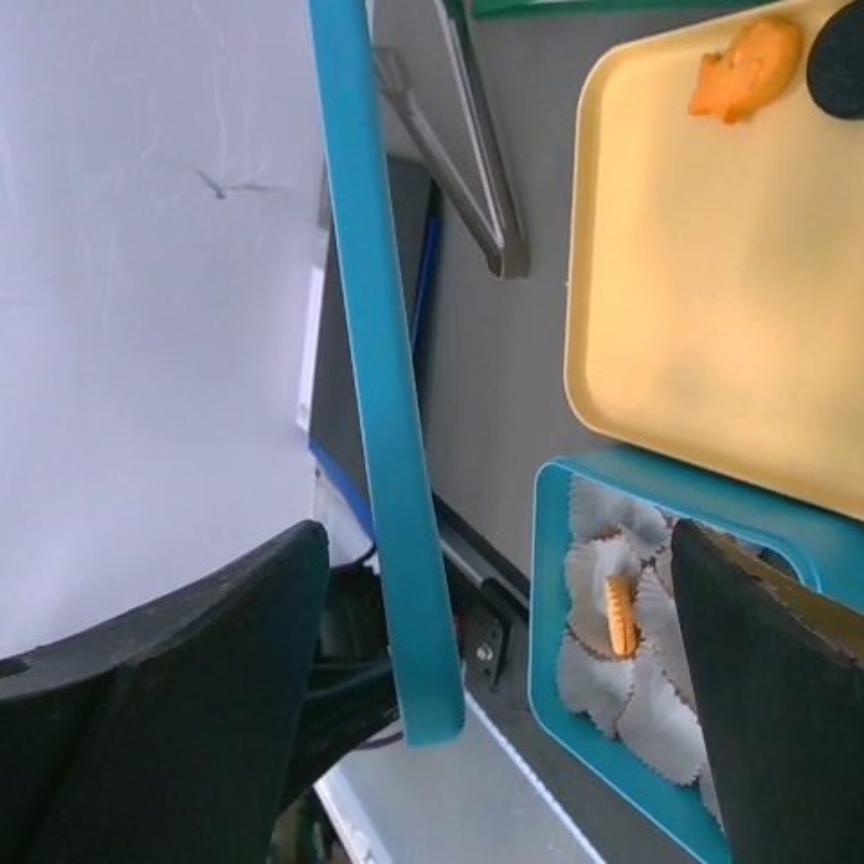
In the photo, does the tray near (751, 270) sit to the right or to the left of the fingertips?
Right.
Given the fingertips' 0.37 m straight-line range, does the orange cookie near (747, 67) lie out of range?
No.
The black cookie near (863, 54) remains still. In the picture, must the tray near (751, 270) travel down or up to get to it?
Up.
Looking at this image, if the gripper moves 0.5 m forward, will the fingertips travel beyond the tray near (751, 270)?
Yes.
